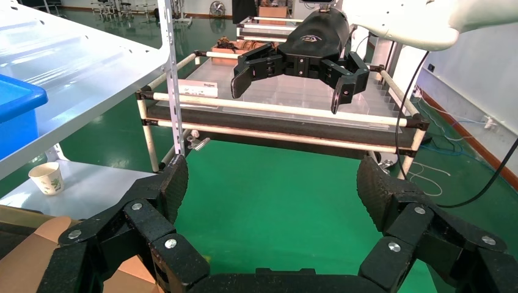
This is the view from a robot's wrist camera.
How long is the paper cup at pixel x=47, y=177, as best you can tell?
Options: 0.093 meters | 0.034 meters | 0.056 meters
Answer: 0.093 meters
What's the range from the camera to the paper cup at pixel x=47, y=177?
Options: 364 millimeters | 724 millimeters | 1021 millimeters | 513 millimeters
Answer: 724 millimeters
